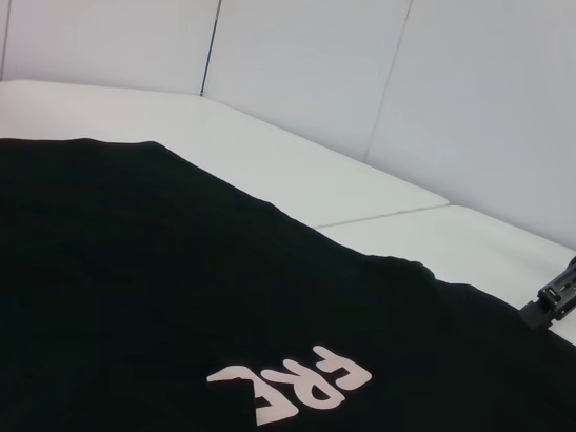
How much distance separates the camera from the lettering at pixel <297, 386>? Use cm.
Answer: 39
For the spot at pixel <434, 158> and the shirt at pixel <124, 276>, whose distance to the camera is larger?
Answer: spot at pixel <434, 158>
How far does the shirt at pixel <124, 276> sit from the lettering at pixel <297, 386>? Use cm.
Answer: 16
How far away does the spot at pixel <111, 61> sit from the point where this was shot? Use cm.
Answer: 105
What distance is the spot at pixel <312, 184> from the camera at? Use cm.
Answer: 83
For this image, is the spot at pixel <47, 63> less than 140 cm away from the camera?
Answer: Yes.
